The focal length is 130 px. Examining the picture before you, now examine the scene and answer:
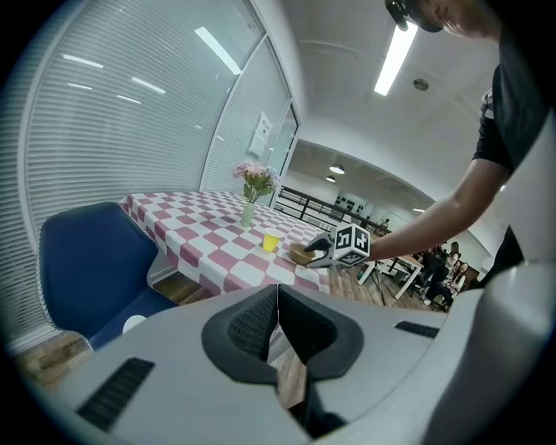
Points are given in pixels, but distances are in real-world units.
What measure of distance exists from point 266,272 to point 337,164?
4.390 meters

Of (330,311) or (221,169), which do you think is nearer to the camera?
(330,311)

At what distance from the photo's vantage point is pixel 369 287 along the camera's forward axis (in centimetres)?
197.6

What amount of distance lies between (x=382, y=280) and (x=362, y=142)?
123.45 inches

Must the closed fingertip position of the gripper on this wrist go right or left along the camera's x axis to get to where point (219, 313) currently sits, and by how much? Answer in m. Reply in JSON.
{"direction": "left", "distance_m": 0.042}

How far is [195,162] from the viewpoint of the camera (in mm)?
844

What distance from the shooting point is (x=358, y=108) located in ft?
7.177

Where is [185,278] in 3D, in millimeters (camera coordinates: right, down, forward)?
(-883, 549, 1009)

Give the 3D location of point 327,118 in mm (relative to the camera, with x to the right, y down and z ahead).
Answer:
(1089, -2348, 2483)

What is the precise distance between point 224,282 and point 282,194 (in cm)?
341.5

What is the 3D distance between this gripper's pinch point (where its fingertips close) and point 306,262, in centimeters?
41.2

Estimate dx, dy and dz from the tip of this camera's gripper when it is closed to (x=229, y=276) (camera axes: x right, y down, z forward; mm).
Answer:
(-143, 100, 213)

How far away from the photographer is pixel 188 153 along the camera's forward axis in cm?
75.8

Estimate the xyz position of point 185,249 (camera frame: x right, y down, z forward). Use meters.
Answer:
(-0.294, 0.093, 0.351)

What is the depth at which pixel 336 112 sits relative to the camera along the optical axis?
93.84 inches

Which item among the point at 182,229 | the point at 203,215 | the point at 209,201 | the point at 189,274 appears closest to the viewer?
the point at 189,274

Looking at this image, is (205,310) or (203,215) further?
(203,215)

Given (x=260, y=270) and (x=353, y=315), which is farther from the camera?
(x=260, y=270)

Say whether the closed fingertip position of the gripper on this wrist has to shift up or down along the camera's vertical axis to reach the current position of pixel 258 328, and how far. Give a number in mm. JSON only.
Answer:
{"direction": "down", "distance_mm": 23}

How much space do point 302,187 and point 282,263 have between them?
14.258ft

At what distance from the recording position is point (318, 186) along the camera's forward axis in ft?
14.275

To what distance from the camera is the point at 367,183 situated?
142.69 inches

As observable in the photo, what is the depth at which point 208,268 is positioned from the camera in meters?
0.335

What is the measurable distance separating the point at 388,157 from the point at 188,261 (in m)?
3.560

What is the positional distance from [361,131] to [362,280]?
10.032 ft

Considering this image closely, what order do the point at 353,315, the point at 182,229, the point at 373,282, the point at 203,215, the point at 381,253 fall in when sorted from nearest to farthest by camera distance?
the point at 353,315
the point at 381,253
the point at 182,229
the point at 203,215
the point at 373,282

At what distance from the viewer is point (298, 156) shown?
168.20 inches
